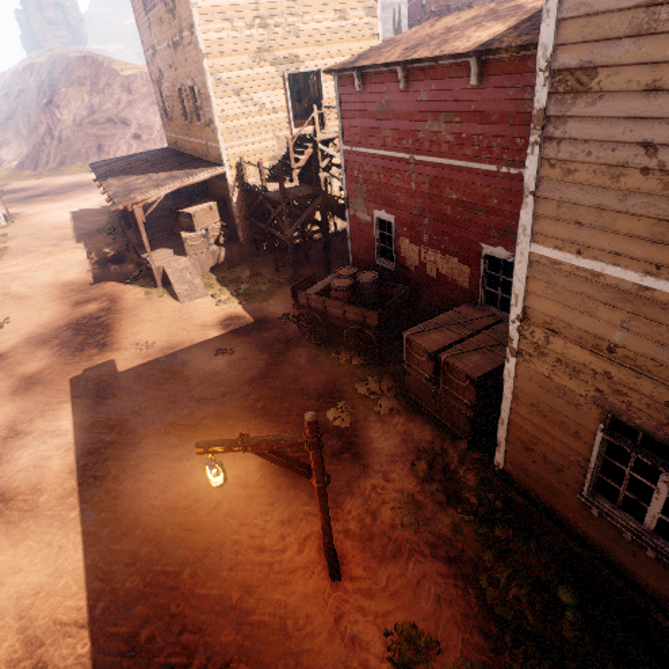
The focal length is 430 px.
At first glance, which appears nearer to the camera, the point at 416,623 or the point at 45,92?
the point at 416,623

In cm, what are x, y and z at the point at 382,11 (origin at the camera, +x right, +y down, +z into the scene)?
(750, -5088, 6436)

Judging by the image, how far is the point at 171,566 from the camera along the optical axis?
7691 mm

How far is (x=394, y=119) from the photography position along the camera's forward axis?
1046 cm

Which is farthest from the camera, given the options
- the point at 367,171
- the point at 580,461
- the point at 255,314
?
the point at 255,314

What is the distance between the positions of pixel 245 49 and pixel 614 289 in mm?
15916

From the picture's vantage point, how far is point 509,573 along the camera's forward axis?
7.24 m

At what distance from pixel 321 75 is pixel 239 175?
539cm

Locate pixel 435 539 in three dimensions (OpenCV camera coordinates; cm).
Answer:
(166, 340, 776)

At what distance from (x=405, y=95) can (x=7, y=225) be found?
104ft

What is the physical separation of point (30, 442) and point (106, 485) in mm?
2998

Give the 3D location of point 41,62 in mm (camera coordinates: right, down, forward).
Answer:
(-45335, -41944, 60442)

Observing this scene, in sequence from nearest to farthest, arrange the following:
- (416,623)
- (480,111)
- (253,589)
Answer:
(416,623)
(253,589)
(480,111)

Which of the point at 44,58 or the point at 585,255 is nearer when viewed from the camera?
the point at 585,255

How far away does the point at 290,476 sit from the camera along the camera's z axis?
9.08 metres

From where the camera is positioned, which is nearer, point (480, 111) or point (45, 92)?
point (480, 111)

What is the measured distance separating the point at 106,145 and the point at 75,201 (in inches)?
865

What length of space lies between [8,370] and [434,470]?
43.1 ft

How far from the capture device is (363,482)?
8.82 meters

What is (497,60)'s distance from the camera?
25.2 ft

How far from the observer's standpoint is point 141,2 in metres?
18.5

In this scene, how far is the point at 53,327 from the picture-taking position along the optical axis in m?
15.4

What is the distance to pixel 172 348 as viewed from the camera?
13.5 meters
